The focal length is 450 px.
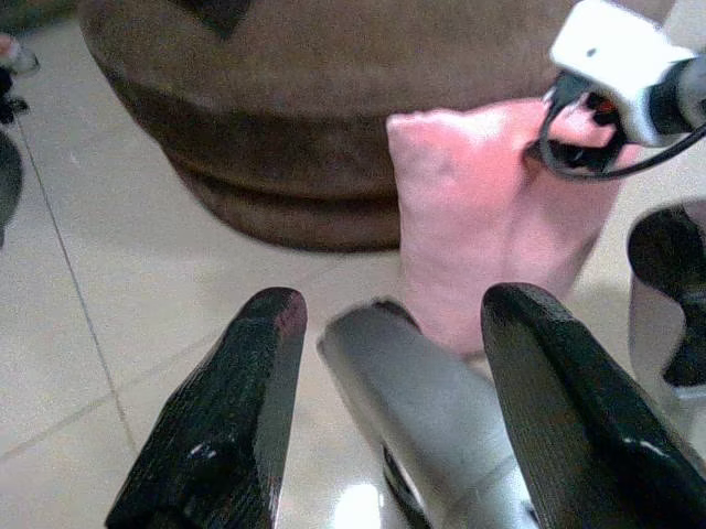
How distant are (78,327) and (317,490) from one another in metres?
0.45

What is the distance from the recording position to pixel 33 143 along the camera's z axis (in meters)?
0.91

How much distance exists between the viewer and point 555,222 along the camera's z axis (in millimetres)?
467

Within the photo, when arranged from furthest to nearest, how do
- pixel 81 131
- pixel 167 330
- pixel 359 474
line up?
pixel 81 131, pixel 167 330, pixel 359 474

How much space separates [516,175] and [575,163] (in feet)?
0.23

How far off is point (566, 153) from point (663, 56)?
92 mm

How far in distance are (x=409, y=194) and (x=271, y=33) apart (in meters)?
0.21

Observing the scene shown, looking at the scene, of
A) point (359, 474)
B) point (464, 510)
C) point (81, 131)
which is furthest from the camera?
point (81, 131)

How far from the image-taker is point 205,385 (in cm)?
6.5

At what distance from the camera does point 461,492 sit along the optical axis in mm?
186

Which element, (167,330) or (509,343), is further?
(167,330)

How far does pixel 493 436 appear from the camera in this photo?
0.20m

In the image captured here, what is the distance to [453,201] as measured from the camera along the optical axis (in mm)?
450

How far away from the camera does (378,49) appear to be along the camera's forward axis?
434mm

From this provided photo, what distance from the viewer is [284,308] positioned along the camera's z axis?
8.4 centimetres

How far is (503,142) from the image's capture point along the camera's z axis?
1.352 ft

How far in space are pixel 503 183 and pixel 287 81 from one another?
0.23 metres

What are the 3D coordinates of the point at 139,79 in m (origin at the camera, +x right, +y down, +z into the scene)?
(-0.258, -0.218, 0.537)

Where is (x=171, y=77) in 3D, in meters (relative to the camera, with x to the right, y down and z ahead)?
(-0.201, -0.202, 0.492)

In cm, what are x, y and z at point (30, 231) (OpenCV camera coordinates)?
(-58.9, -5.7, 81.6)

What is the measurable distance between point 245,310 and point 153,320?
700mm

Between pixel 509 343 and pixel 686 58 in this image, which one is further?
pixel 686 58

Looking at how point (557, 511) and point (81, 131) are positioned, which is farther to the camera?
point (81, 131)
